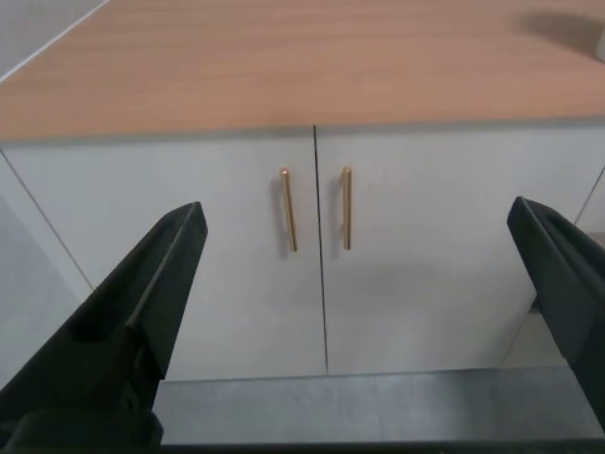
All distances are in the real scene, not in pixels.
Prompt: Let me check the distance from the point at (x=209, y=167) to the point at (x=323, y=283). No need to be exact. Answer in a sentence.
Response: The point at (x=323, y=283) lies at a distance from the point at (x=209, y=167) of about 29 cm.

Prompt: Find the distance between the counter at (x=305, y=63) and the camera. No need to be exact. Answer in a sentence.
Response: The counter at (x=305, y=63) appears at a camera distance of 57 cm.

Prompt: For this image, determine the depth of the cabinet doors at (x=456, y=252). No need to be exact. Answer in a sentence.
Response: Judging by eye, the cabinet doors at (x=456, y=252) are 65 cm from the camera.

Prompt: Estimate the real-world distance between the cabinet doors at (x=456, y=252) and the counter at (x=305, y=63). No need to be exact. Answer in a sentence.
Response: The segment joining the cabinet doors at (x=456, y=252) and the counter at (x=305, y=63) has a length of 37 cm.

